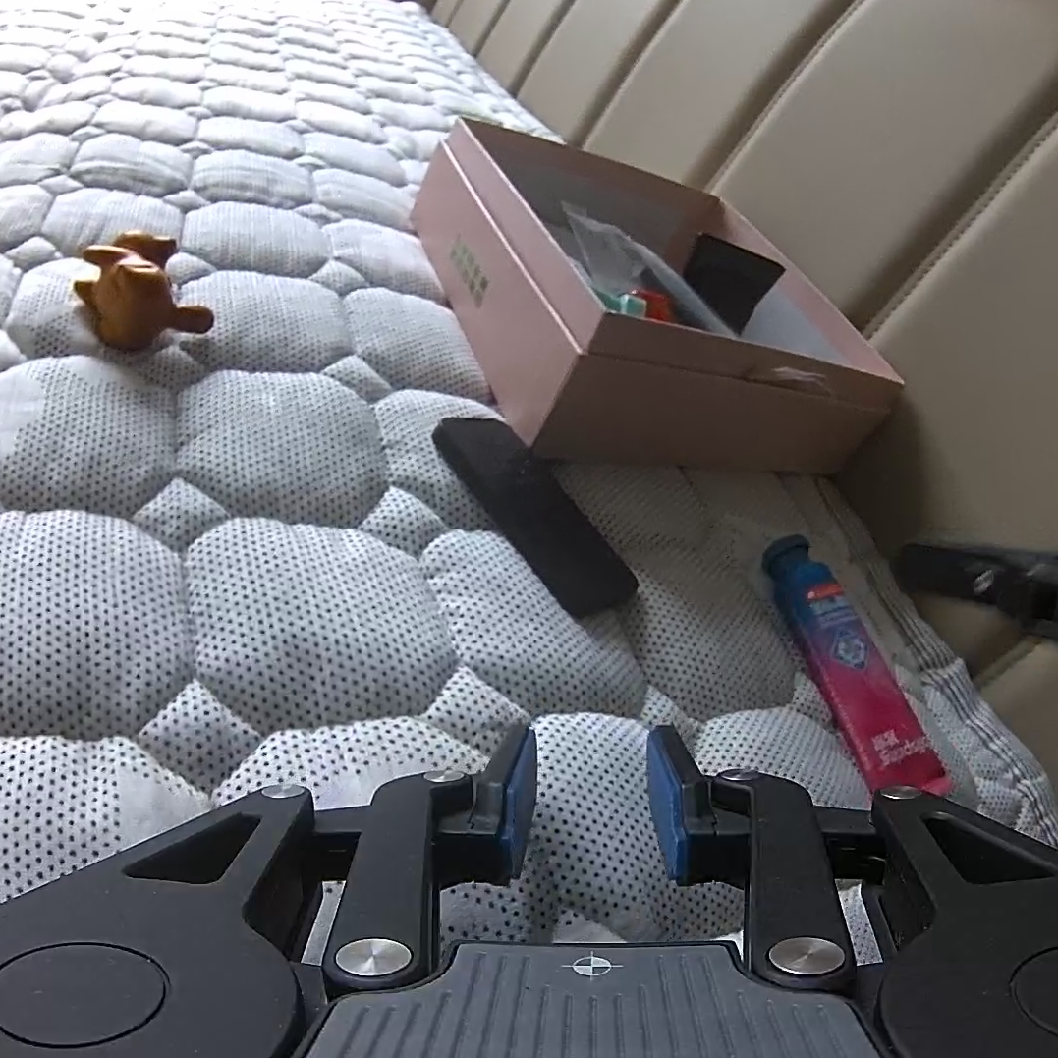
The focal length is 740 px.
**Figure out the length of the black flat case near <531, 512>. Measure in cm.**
8.7 centimeters

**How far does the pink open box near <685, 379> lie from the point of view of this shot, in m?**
0.280 meters

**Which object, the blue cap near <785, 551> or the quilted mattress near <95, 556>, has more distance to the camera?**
The blue cap

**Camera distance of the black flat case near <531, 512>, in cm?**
25.2 centimeters

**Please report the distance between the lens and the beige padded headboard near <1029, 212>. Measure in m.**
0.298 meters

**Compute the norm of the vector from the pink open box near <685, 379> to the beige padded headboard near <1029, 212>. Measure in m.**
0.219 meters

